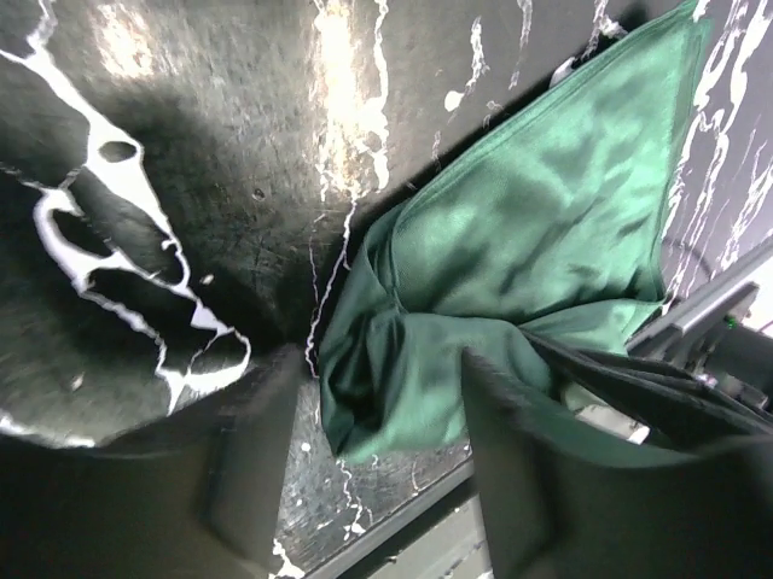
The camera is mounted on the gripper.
Q: Does the extended centerline of the gripper come within 5 cm of the green cloth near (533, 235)? (yes/no)
A: No
Q: Guess how far the green cloth is from the lens. Use cm.
A: 20.3 cm
